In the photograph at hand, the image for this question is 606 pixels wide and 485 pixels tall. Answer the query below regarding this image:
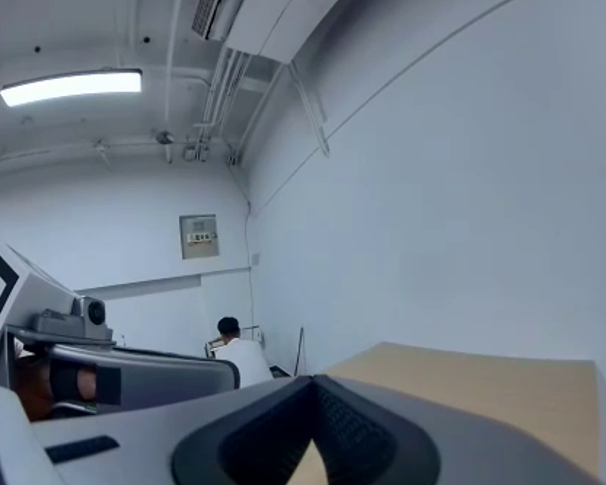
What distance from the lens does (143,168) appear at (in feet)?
8.02

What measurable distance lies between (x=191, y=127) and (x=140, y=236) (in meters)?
1.43

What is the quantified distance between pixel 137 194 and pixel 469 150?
3136mm

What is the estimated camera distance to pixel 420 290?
0.91 metres

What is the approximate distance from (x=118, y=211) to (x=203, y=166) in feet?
3.98

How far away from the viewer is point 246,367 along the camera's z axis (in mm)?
1488

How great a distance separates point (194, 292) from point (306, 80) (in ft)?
8.23

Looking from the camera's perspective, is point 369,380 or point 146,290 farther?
point 146,290

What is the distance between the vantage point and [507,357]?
550 mm

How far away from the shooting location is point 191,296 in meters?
2.47

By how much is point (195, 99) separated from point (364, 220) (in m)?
2.28

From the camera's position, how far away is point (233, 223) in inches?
112.09

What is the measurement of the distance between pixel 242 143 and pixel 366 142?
77.58 inches

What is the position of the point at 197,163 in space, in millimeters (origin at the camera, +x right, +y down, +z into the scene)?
(-1414, -1084, 2786)

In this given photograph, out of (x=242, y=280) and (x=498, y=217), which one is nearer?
(x=498, y=217)

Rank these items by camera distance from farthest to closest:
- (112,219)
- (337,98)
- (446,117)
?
(112,219) → (337,98) → (446,117)

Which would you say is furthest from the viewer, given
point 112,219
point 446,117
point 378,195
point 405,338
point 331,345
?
point 112,219

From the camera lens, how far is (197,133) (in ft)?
7.99

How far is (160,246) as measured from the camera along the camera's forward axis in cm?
236.9

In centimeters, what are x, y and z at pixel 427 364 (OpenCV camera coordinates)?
(49.3, 47.1, 70.8)

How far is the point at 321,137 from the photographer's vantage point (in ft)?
4.77

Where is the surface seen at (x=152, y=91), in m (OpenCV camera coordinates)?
(-1.499, -1.563, 1.782)

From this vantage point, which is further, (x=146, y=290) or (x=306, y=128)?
(x=146, y=290)
